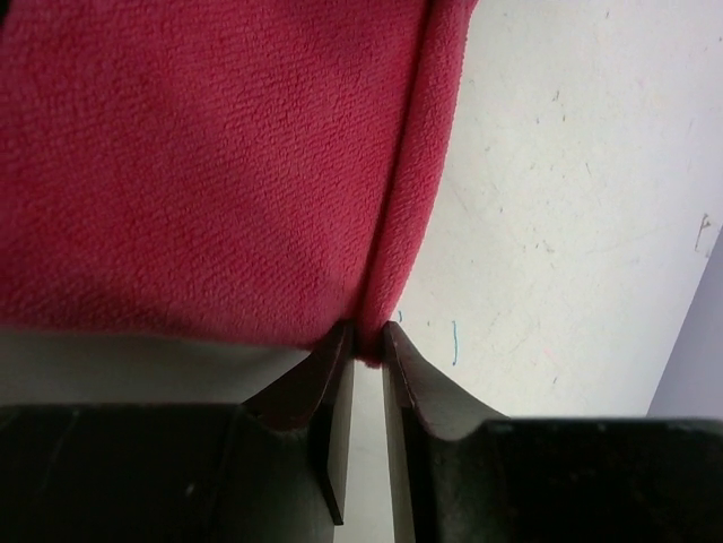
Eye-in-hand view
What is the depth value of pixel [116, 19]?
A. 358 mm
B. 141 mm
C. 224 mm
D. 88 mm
D
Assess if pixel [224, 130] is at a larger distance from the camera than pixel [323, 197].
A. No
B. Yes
A
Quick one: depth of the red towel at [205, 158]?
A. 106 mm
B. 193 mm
A
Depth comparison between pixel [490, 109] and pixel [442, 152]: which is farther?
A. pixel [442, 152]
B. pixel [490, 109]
B
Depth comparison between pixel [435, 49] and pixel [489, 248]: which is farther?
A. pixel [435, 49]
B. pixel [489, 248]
B
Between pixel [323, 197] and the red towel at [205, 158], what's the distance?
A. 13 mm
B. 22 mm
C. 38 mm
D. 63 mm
C
